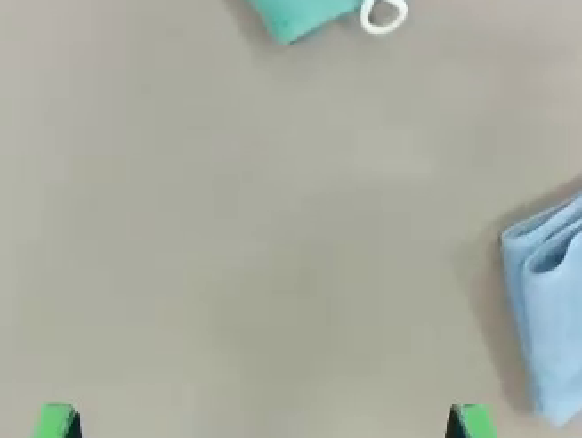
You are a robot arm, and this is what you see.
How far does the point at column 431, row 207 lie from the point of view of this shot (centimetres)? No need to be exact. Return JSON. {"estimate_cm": 43}
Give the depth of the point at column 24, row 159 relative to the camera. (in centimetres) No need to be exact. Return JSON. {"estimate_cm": 37}
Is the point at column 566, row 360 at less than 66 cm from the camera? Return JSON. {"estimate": true}
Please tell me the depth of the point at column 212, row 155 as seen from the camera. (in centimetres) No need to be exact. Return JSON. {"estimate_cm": 39}
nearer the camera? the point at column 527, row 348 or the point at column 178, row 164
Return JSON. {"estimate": "point at column 178, row 164"}
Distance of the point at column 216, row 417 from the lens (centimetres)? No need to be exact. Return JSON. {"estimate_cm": 44}
